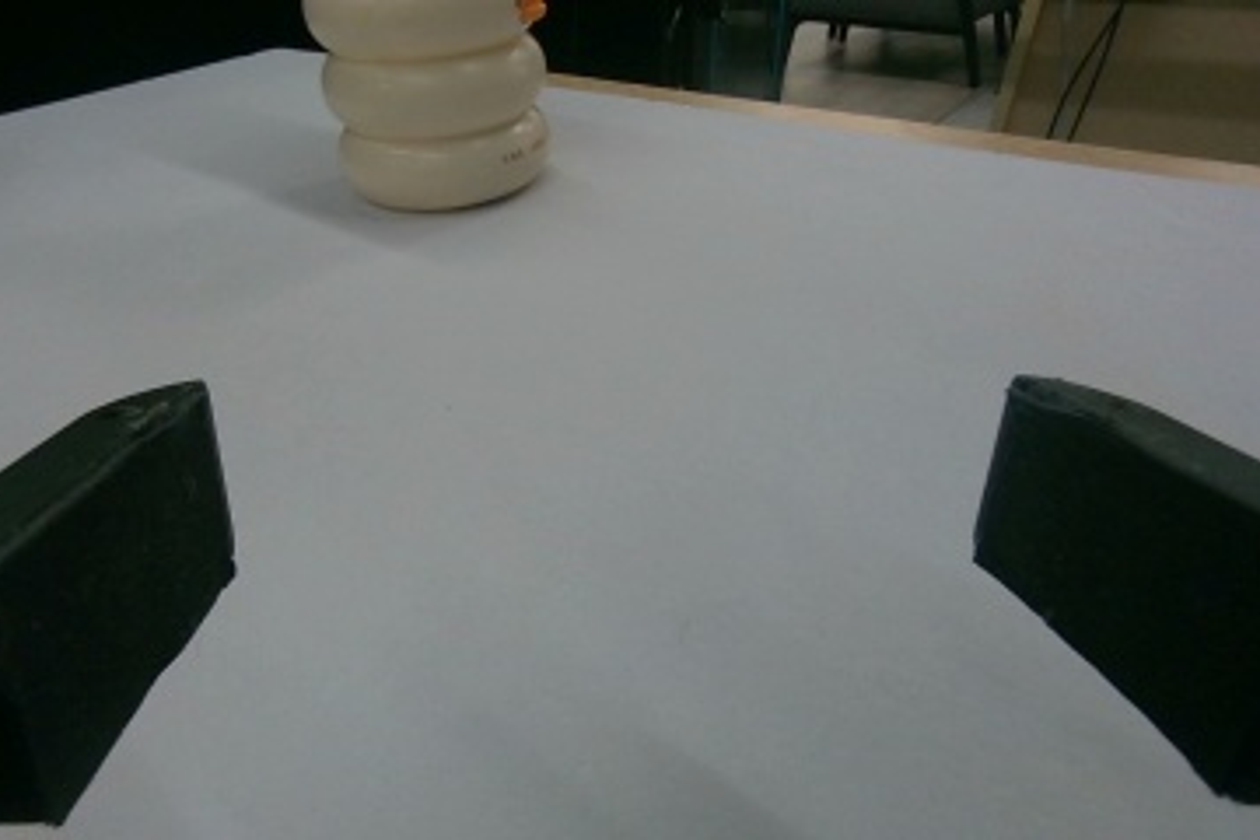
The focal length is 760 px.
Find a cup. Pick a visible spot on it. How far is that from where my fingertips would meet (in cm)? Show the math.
Where the fingertips would meet: pixel (608, 463), depth ≈ 11.2 cm
Cup: pixel (442, 103), depth ≈ 32.1 cm
Ahead = object depth - fingertip depth = 32.1 - 11.2 = 20.9 cm
Right of the fingertips ≈ -5.3 cm
Down from the fingertips ≈ -14.0 cm
Distance = sqrt(ahead^2 + right^2 + down^2) = sqrt(20.9^2 + (-5.3)^2 + (-14.0)^2) = 25.7 cm
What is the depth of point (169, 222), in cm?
36.5
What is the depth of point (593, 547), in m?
0.181
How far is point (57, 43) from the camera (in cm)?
74.1
